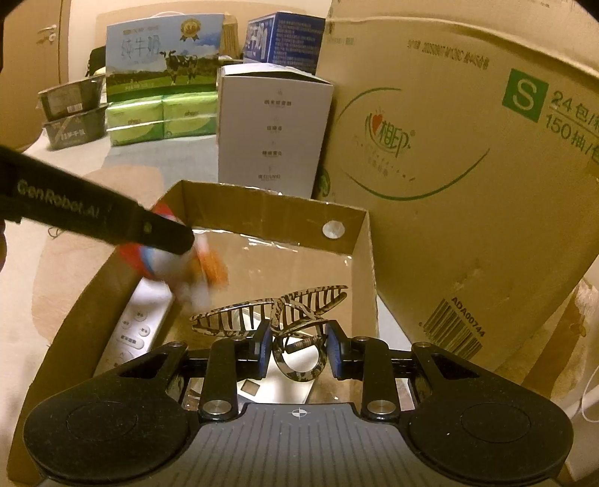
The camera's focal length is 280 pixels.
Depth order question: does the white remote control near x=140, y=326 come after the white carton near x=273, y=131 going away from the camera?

No.

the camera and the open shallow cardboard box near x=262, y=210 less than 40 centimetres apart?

Yes.

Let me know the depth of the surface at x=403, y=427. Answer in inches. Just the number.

2.0

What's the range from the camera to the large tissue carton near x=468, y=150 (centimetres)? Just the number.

15.9

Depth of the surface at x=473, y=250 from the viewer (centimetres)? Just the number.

17.4

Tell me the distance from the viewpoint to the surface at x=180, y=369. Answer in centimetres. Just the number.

7.5

